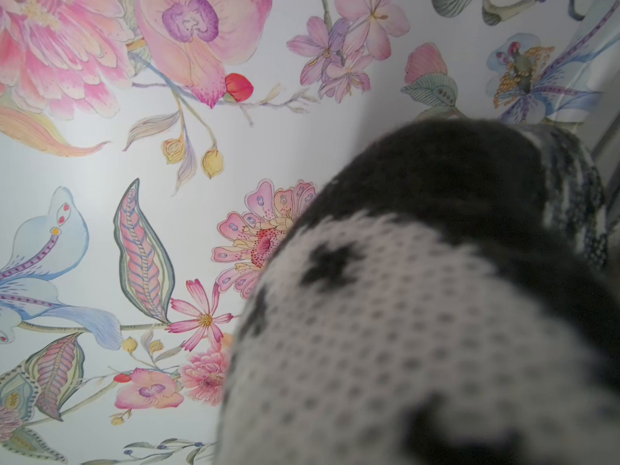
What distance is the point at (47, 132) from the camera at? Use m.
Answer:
0.175
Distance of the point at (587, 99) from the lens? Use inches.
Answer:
11.4
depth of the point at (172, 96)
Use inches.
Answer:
7.4
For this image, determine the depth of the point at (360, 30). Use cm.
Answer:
20.5
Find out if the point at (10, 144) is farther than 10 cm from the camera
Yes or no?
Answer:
yes
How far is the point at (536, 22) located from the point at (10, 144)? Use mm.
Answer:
444
